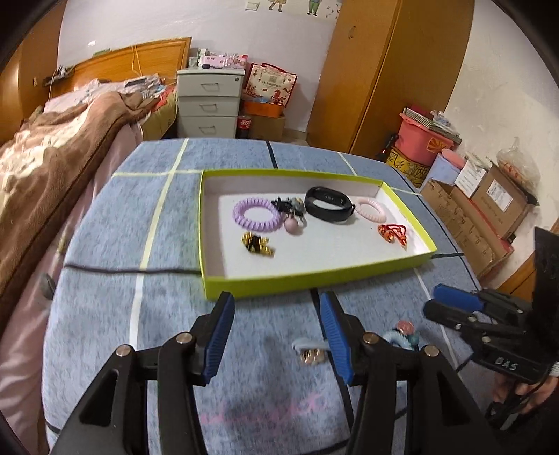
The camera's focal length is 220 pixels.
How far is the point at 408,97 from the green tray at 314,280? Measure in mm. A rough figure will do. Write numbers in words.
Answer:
one thousand two hundred four millimetres
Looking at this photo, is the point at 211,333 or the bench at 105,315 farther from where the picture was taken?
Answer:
the bench at 105,315
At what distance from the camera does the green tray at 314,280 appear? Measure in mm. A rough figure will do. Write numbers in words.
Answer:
one hundred seventy-five millimetres
